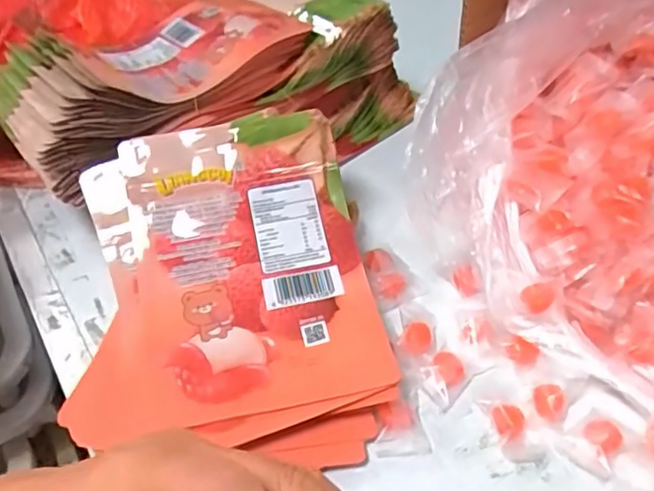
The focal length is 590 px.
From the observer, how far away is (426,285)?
0.46 m

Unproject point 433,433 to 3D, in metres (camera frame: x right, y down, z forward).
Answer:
(0.068, 0.119, 0.376)

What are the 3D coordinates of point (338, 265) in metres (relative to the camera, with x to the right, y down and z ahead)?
(0.008, 0.014, 0.424)

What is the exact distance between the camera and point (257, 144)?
44.7 centimetres

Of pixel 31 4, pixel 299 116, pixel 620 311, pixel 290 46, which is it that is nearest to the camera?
pixel 620 311

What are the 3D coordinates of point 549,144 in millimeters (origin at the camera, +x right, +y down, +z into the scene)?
(158, -72, 421)

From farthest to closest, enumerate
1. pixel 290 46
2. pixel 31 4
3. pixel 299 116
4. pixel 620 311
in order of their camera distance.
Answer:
pixel 31 4 > pixel 290 46 > pixel 299 116 > pixel 620 311

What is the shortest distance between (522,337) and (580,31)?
0.21 m

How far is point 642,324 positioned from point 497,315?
9.0 centimetres

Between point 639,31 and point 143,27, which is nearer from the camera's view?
point 639,31

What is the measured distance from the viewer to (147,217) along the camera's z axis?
17.15 inches

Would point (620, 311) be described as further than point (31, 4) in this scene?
No

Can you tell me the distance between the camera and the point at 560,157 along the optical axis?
0.41 m

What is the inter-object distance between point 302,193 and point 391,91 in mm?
215

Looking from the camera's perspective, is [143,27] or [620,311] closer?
[620,311]

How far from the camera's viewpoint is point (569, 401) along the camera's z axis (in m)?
0.38

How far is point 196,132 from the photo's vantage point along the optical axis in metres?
0.45

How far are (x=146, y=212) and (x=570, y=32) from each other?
1.055 ft

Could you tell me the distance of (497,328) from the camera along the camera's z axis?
405 mm

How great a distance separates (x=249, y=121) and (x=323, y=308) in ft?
0.51

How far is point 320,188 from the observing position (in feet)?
1.48

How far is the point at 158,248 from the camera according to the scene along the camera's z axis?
1.404 feet

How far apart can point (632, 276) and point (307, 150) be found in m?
0.24
